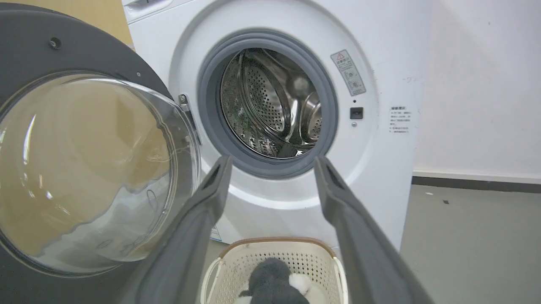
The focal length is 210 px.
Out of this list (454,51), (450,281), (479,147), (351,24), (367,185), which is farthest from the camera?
(479,147)

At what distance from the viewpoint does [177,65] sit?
0.488 m

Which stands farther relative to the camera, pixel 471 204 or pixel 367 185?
pixel 471 204

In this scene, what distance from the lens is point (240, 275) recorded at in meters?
0.575

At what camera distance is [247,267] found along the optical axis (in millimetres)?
583

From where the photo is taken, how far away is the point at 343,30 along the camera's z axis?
32.9cm

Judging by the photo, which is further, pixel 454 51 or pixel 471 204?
pixel 471 204

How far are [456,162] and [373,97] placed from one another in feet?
2.310

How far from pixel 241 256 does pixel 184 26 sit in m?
0.585

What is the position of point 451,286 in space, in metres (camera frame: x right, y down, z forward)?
(0.471, 0.355, 0.510)

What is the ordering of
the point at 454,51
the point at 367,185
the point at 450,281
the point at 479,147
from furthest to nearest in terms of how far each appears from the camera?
the point at 479,147 > the point at 454,51 > the point at 450,281 > the point at 367,185

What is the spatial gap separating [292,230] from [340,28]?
0.476 metres

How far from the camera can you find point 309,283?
21.10 inches

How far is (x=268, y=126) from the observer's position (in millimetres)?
903

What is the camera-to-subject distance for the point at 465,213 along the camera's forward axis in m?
0.704

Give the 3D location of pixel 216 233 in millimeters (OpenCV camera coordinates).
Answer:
(-188, 291, 723)

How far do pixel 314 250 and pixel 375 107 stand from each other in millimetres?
386

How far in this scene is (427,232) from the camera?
667 millimetres

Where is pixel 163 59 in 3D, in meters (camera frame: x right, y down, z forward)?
(-0.250, -0.215, 0.481)

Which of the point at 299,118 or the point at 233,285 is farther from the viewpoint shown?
the point at 299,118

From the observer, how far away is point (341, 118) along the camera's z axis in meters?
0.398

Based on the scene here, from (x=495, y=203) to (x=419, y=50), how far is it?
0.817 m

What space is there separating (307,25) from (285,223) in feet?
1.521
